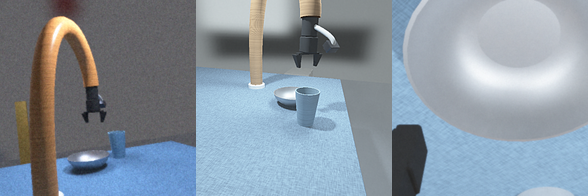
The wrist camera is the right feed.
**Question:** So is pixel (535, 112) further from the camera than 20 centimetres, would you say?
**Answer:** yes

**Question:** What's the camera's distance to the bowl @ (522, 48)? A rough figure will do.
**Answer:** about 28 centimetres

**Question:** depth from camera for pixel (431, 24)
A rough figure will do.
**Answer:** about 25 centimetres

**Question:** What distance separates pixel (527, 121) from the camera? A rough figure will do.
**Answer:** about 31 centimetres

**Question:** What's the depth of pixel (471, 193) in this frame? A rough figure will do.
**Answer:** about 47 centimetres

